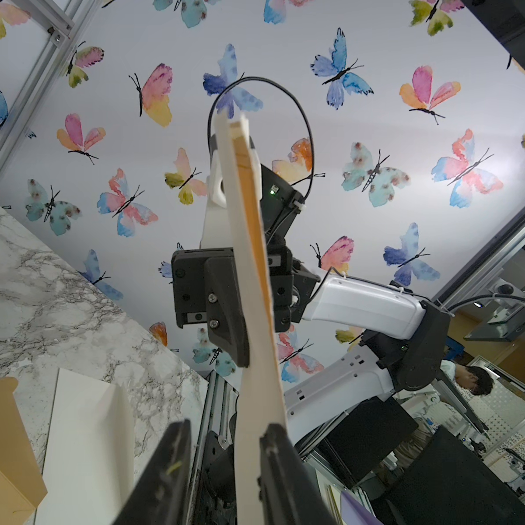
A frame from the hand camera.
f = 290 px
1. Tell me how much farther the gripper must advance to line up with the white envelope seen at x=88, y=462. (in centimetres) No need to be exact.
18
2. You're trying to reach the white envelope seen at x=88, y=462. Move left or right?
left
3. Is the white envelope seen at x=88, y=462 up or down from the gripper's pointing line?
down
